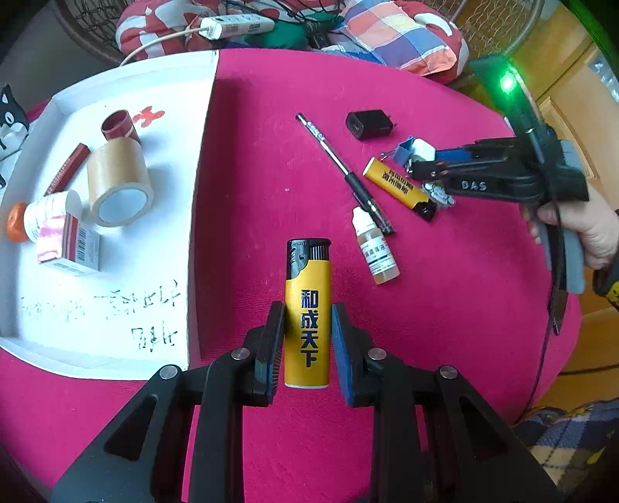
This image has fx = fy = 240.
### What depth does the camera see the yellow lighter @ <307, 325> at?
11.2 cm

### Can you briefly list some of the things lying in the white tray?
Tape roll, white bottle, small box

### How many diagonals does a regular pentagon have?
A regular pentagon has five diagonals.

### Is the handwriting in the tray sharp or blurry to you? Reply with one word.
Blurry

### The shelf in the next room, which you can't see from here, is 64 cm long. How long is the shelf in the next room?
The shelf in the next room is 64 cm long.

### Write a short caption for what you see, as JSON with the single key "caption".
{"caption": "A gripper around a yellow lighter above a bright pink table with a white tray and small items"}

